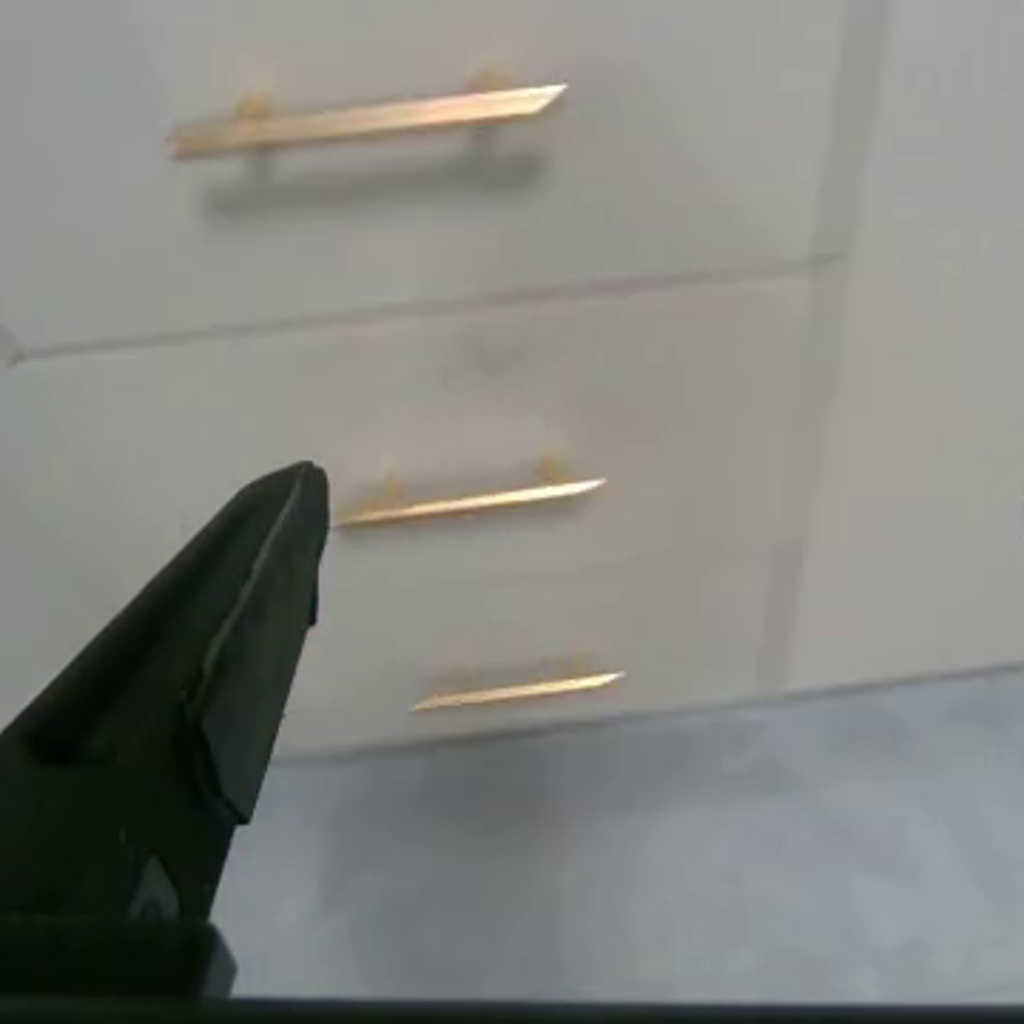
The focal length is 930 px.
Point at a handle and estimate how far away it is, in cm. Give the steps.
Location: (263, 129)
Edge pixels: (174, 132), (563, 87)
Span in the image = sqrt((563 - 174)^2 + (132 - 87)^2) = 392 px
Real span: about 15.4 cm
Depth = focal length * real span / span in the image = 930 * 15.4 / 392 = 36.5 cm
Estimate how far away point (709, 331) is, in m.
0.470
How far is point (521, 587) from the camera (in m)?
0.616
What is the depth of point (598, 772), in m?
0.869
